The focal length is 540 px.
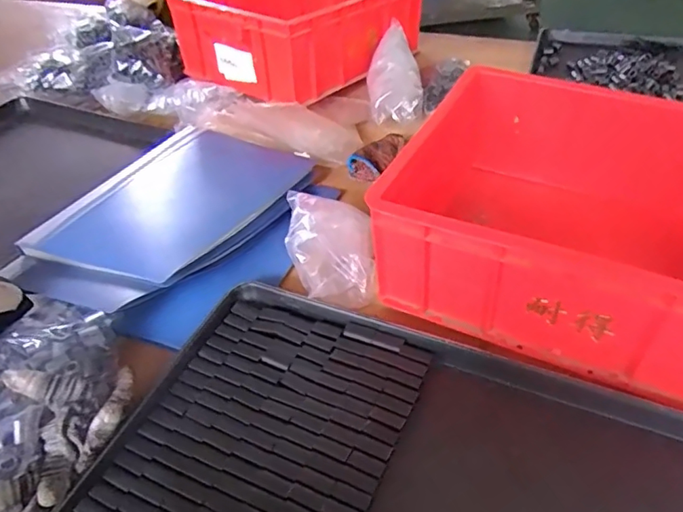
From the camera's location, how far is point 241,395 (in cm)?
52.0

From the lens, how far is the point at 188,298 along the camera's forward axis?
2.110 feet

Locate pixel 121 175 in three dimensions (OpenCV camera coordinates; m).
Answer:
(-0.296, -0.108, 0.747)

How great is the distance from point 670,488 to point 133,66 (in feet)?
3.219

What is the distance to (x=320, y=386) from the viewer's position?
1.695ft

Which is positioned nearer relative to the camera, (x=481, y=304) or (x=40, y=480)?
(x=40, y=480)

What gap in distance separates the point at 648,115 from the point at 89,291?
0.648 metres

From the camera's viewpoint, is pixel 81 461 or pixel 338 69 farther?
pixel 338 69

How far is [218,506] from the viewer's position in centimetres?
44.7

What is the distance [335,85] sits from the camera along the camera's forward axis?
0.940 meters

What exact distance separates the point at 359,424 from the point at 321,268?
18.0 cm

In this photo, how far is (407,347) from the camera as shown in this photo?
541 millimetres

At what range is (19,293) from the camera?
0.584m

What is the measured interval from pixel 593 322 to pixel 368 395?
0.707 ft

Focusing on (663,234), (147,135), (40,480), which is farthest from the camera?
(147,135)

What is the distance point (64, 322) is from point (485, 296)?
41.4 cm

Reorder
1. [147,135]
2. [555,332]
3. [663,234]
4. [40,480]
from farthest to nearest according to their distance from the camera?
[147,135]
[663,234]
[555,332]
[40,480]

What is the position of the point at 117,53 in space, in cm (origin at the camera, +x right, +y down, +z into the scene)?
(-39.7, -36.0, 98.7)

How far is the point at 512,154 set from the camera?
71.1cm

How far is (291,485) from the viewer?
0.453 m

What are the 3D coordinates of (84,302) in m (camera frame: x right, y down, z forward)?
(-0.259, 0.047, 0.563)

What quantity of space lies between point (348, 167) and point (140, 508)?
1.662 feet

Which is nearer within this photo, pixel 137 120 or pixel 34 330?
pixel 34 330
